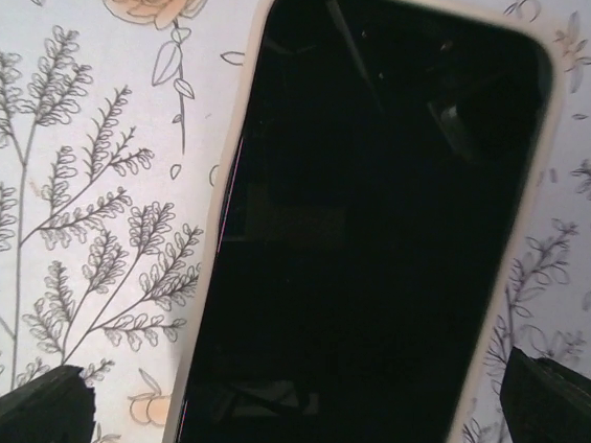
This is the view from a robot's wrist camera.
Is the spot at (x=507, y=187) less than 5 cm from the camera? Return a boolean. False
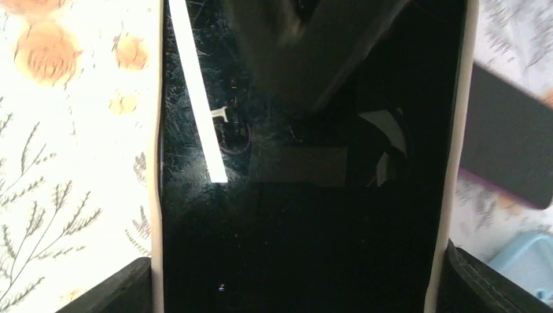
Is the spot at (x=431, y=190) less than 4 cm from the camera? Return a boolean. False
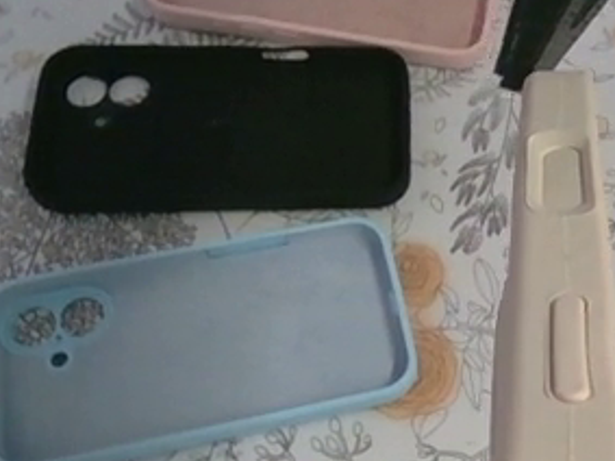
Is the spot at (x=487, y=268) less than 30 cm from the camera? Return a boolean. False
